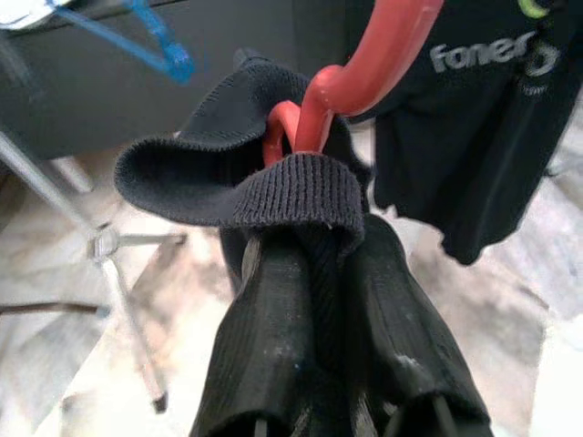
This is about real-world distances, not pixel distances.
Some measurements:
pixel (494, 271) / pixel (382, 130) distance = 18 inches.
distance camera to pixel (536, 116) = 19 inches.
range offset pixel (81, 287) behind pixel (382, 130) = 11 inches.
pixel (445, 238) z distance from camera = 29 inches.
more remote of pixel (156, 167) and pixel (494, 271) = Pixel (494, 271).
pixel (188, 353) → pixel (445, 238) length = 24 inches.
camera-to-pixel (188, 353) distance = 32 inches.
